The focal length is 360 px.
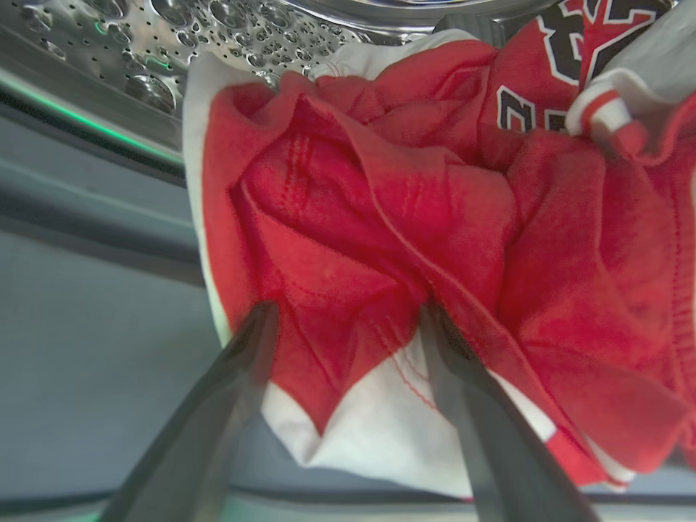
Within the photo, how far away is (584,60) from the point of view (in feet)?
0.492

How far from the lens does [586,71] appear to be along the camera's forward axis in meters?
0.148

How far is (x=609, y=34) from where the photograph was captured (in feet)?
0.498

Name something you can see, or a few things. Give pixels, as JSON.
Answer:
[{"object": "perforated steel drum", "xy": [216, 22]}, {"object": "clothes", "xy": [398, 218]}]

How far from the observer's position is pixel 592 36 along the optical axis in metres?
0.153
